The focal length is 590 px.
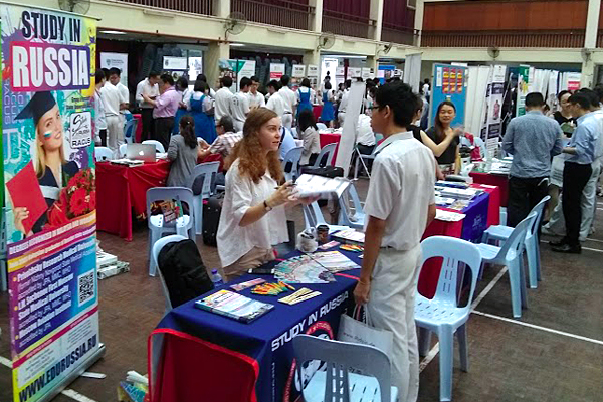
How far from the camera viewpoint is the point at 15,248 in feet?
8.08

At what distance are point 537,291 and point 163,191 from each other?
317 centimetres

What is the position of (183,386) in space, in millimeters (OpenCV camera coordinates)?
(-459, 720, 2281)

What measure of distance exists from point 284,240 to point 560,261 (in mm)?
3574

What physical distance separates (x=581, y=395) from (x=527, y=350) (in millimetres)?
548

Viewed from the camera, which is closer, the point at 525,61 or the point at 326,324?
the point at 326,324

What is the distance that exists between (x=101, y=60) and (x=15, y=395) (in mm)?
10514

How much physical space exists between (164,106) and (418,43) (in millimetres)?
16521

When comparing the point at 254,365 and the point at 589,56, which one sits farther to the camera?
the point at 589,56

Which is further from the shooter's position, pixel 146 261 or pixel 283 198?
pixel 146 261

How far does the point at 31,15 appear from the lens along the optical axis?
2.43 metres

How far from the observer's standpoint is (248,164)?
9.16ft

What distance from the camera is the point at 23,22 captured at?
2.39 meters

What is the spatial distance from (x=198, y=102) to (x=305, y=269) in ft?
24.2

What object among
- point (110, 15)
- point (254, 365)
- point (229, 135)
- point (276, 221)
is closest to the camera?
point (254, 365)

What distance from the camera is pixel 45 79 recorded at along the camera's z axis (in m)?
2.57

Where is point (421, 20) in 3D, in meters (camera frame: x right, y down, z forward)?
(4.88, -7.34, 23.89)

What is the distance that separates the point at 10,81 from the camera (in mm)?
2354

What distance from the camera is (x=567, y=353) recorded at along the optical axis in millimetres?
3684

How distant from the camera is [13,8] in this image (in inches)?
91.7

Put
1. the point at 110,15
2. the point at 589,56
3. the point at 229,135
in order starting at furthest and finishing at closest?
the point at 589,56 → the point at 110,15 → the point at 229,135

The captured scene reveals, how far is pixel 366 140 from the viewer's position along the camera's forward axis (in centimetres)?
893

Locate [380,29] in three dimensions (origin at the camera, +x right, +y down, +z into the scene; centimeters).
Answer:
(289, -627, 2150)
